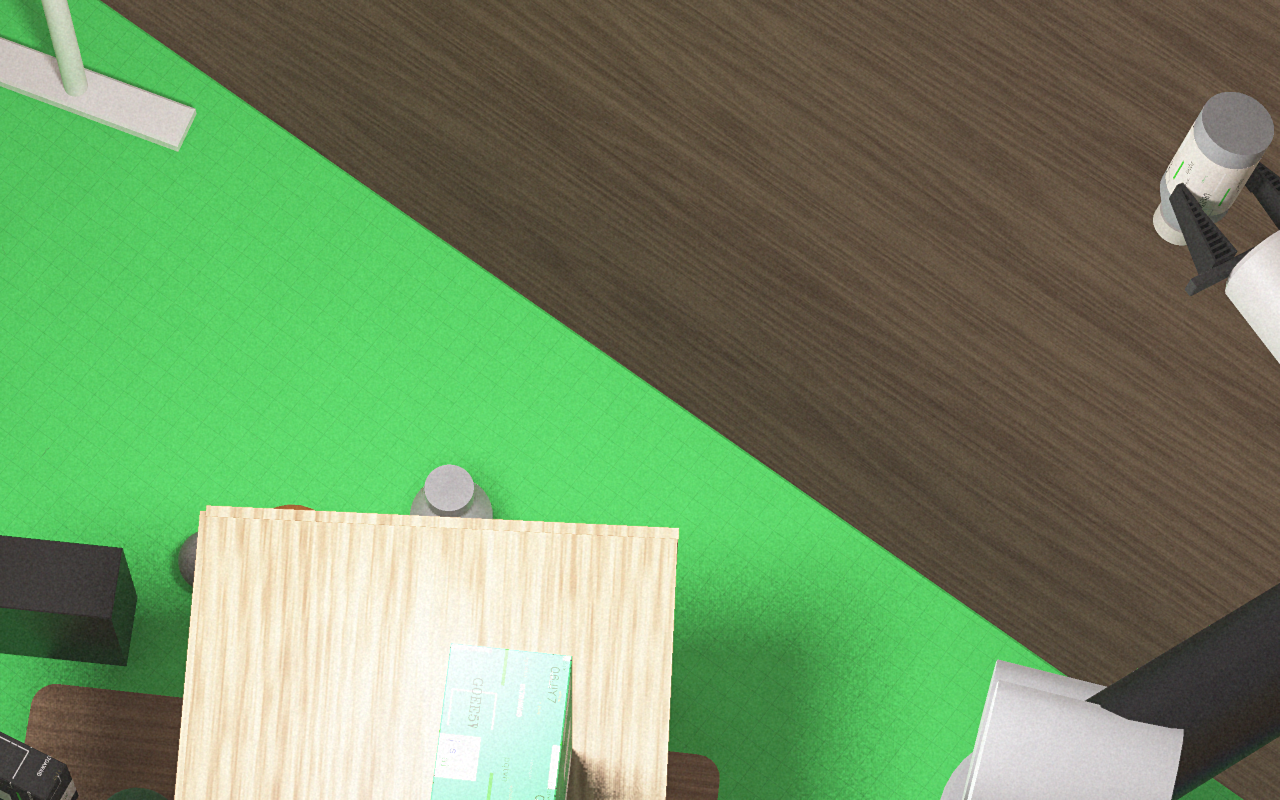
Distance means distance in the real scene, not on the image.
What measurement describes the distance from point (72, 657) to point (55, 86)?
1.309ft

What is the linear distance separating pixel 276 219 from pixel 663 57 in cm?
93.1

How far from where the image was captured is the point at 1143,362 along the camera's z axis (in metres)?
3.56

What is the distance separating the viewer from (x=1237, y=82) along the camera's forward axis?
3.66 metres

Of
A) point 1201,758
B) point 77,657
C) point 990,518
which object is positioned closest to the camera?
point 1201,758

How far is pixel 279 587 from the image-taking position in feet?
7.87

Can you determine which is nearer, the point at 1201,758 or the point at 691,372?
the point at 1201,758

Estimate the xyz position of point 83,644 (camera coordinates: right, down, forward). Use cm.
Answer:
(-34.9, 15.3, 263.7)

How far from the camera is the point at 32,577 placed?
259.1cm

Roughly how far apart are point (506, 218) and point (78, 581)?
1073mm

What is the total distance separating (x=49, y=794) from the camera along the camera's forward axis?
2.57 m

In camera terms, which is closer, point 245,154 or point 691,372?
point 245,154

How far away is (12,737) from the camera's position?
2580 mm

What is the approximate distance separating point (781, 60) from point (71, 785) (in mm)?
1272

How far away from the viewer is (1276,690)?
7.540 ft

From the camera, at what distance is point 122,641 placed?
264.0 centimetres

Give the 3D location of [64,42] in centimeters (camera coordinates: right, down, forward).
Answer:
(-37.3, -23.2, 272.7)

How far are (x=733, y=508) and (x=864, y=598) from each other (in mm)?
103

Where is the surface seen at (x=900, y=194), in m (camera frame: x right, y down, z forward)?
(0.224, -0.177, 3.617)

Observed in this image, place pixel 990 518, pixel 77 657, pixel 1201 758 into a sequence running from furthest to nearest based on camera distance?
1. pixel 990 518
2. pixel 77 657
3. pixel 1201 758

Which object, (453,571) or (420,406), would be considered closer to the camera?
(453,571)

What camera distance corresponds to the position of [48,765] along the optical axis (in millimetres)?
2573

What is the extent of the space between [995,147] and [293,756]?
143.1 centimetres
